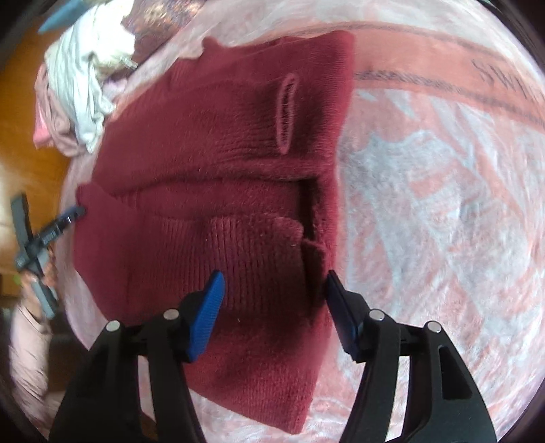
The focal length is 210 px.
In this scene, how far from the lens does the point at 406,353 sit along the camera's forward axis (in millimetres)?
62

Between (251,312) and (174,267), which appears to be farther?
(174,267)

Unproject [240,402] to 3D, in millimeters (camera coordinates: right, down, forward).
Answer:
(-23, 128, 108)

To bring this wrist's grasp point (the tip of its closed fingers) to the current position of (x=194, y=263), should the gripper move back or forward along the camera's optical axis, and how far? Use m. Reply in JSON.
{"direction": "forward", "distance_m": 0.035}

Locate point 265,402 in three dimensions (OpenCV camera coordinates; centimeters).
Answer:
(-0.6, 12.2, 10.4)

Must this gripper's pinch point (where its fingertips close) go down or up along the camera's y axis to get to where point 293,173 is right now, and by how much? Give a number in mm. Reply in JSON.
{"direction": "up", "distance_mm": 72}

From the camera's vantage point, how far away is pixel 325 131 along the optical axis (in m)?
0.137

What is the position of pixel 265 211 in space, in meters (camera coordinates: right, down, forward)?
(-0.006, -0.009, 0.157)

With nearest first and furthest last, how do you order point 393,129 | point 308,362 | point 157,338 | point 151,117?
point 157,338 → point 308,362 → point 393,129 → point 151,117

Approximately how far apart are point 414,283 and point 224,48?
0.339 meters

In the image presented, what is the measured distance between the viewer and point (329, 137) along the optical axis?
0.450 ft

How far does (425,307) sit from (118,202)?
0.359 meters

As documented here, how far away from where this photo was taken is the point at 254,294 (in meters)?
0.137

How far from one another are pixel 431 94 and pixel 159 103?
33.9 centimetres

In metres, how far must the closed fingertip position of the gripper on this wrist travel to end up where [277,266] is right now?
0.010

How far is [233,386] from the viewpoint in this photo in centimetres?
11.5

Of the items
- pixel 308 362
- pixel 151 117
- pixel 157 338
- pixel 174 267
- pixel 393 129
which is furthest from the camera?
pixel 151 117

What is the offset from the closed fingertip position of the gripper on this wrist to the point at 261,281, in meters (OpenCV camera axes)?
(-0.010, 0.002, 0.008)

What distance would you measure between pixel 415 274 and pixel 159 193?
9.93 inches

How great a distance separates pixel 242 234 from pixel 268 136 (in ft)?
0.248

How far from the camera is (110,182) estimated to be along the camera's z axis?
25.0 cm

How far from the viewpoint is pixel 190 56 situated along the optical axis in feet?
0.911

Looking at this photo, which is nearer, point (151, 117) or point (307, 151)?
point (307, 151)

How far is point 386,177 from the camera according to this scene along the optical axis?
13.4 cm

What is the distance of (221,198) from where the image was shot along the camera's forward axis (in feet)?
0.573

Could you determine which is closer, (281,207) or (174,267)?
(281,207)

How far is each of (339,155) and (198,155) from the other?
125 millimetres
